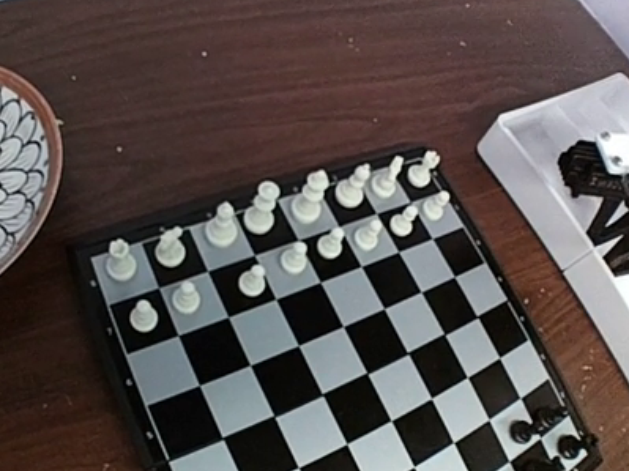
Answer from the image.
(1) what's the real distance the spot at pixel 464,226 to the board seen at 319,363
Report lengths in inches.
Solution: Approx. 6.3in.
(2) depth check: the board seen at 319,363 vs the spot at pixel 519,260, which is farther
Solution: The spot at pixel 519,260.
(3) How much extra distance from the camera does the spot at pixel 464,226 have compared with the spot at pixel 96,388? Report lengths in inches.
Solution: Approx. 4.4in.
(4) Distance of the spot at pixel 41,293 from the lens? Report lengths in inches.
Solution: Approx. 11.6in.
